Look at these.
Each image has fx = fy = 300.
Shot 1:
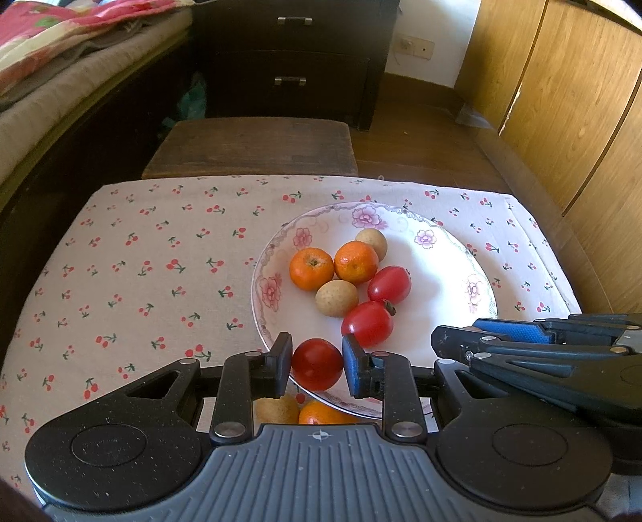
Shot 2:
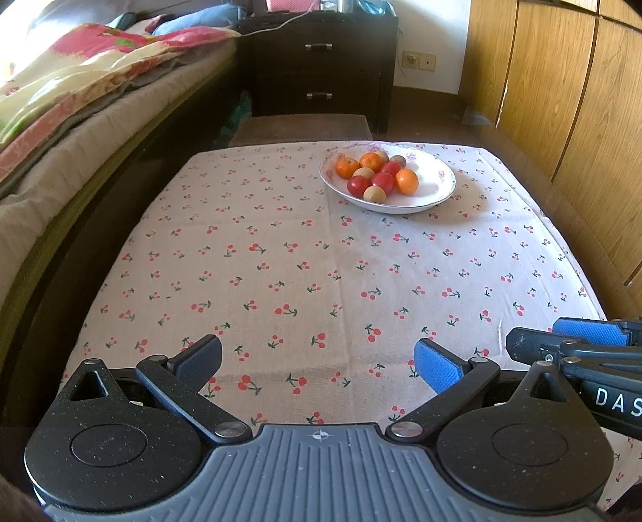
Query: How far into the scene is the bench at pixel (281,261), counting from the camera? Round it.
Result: roughly 31 cm
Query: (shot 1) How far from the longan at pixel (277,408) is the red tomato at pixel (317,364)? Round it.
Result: roughly 5 cm
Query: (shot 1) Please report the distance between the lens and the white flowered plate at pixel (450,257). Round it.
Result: roughly 24 cm
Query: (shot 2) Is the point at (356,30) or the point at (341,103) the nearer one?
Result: the point at (356,30)
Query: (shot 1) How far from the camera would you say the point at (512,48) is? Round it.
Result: roughly 65 cm
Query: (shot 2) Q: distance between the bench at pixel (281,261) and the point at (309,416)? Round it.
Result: roughly 16 cm
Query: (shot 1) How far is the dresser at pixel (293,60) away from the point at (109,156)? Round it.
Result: roughly 60 cm
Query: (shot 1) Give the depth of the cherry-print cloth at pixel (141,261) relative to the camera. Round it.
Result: roughly 24 cm
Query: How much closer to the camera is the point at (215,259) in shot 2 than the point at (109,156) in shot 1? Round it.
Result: 6 cm
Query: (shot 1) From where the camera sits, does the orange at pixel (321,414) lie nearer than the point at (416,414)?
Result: no
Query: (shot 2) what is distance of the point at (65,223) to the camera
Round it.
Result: roughly 25 cm
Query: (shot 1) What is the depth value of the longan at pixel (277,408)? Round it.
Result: roughly 16 cm
